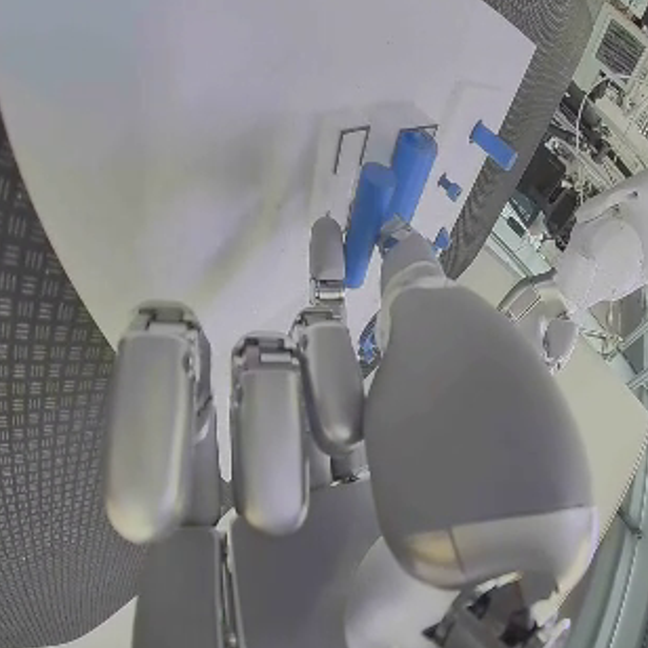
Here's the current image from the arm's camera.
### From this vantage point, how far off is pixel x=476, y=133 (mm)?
approx. 205 mm

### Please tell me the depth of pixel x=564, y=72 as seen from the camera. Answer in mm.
approx. 296 mm

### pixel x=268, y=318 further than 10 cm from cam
yes

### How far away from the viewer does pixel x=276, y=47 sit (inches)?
approx. 3.3 in

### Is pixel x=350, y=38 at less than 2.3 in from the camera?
no

